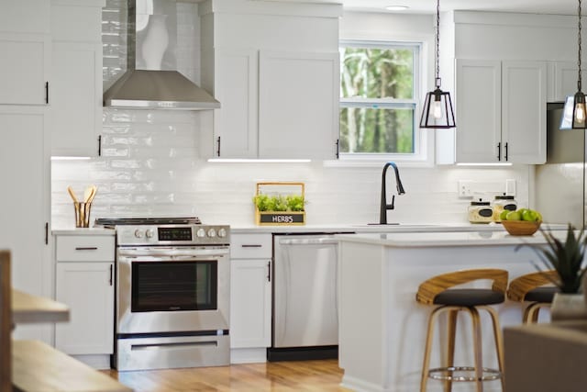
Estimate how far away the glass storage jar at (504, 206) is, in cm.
782.0
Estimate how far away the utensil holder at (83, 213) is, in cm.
678.1
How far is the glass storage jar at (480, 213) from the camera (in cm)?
772.3
